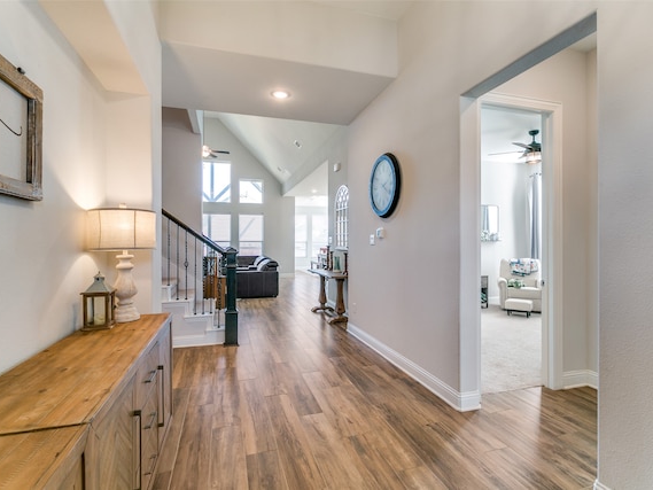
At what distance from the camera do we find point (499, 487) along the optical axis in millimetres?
1598

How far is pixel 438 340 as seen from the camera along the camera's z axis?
2.55 meters

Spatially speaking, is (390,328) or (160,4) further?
(390,328)

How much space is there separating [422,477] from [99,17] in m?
2.73

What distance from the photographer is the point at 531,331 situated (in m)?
4.35

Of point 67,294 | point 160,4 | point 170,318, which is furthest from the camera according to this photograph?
point 160,4

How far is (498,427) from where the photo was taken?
2107 millimetres

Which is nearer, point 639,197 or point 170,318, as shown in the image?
point 639,197

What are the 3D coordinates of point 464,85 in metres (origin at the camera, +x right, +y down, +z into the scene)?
(0.97, -1.12, 2.25)

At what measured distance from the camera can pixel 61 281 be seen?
62.6 inches

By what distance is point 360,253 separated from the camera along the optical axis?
4.09 metres

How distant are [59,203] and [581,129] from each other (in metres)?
3.78

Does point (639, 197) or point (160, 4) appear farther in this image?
point (160, 4)

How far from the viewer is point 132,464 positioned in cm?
126

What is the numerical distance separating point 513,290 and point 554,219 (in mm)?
3126

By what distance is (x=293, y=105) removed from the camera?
3.63 m

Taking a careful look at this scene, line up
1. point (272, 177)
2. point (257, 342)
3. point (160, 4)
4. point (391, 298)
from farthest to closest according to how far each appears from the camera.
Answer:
1. point (272, 177)
2. point (257, 342)
3. point (391, 298)
4. point (160, 4)

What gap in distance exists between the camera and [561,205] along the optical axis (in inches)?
106

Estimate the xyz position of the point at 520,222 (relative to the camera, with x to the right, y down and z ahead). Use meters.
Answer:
(4.10, -0.49, 6.76)

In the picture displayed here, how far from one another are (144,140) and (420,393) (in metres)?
2.77

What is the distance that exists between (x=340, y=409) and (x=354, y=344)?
4.97ft

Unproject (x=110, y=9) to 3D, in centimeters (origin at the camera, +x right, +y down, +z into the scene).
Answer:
(-98, -107, 149)

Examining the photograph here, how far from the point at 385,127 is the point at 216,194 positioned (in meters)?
8.69
